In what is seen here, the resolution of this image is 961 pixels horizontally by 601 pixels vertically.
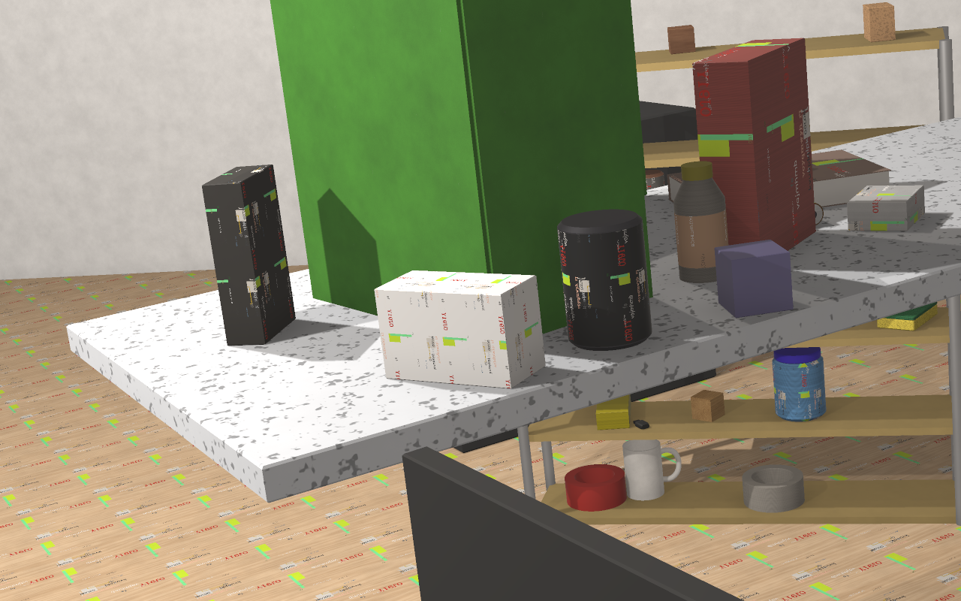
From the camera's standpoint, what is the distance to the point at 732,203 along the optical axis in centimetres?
157.0

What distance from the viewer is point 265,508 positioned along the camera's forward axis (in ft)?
10.342

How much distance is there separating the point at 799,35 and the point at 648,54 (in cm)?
194.0

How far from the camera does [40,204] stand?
209.00 inches

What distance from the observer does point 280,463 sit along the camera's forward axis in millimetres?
1198

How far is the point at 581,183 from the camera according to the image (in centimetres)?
144.5

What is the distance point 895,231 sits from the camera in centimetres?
166.0

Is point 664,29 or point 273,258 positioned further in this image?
point 664,29

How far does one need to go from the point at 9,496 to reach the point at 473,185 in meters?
2.287

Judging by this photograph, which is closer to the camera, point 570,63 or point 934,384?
point 570,63

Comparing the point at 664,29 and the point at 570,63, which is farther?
the point at 664,29

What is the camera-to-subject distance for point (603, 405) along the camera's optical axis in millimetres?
2891

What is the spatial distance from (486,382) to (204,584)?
166.2 centimetres

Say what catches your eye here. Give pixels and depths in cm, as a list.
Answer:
- box (758, 138): 155.1 cm

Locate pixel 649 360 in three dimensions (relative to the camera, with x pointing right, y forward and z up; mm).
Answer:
(144, 1350, -51)

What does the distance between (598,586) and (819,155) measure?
1387 mm

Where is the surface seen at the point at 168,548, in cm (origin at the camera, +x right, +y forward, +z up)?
(-59.2, 301.3, -46.9)

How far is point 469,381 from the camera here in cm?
132.1
